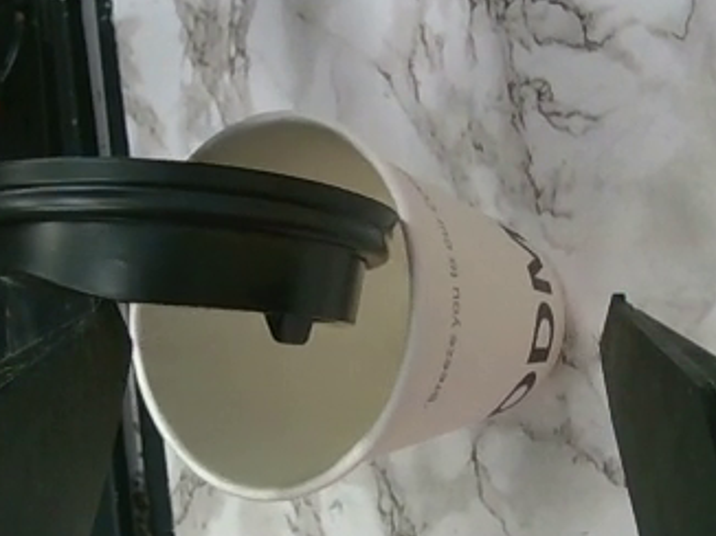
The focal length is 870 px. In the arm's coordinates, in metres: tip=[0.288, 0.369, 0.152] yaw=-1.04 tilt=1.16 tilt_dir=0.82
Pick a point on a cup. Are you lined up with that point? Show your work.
Cup: pixel (451, 341)
Where the gripper would land if it went straight down: (620, 359)
Error right in the image: about -0.009 m
Error up in the image: about 0.002 m
Image right, in the arm's axes = (cos(yaw), sin(yaw)) = (cos(-1.04), sin(-1.04)) = (0.506, -0.862)
Image up, in the arm's axes = (-sin(yaw), cos(yaw)) = (0.862, 0.506)
Move = error right * image right + error up * image up = -0.009 * (0.506, -0.862) + 0.002 * (0.862, 0.506) = (-0.003, 0.009) m
Goal = tip + move = (0.288, 0.369) + (-0.003, 0.009) = (0.285, 0.378) m
Length of the move = sqrt((-0.003)^2 + 0.009^2) = 0.009 m
Lined up (within 0.02 m)? 0.009 < 0.02, so yes
